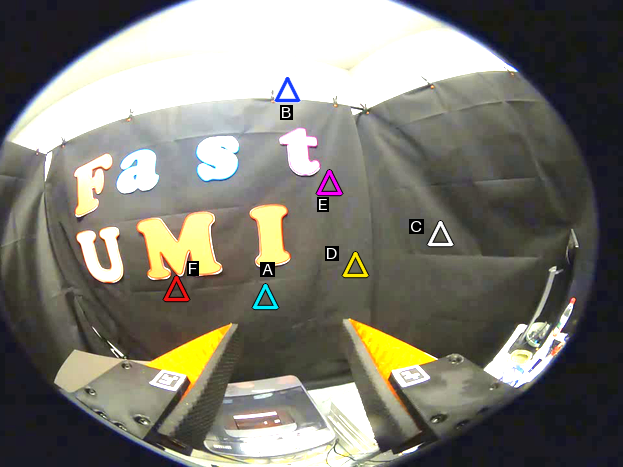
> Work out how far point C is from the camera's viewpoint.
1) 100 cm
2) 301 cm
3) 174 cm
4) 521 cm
1
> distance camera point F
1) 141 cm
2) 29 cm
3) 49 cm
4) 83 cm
4
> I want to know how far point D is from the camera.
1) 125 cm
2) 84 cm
1
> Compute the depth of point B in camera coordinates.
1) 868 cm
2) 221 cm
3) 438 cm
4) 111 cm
4
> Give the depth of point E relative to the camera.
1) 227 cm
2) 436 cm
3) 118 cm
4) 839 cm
3
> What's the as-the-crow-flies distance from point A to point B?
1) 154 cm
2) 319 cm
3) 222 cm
1
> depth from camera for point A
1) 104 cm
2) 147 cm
1
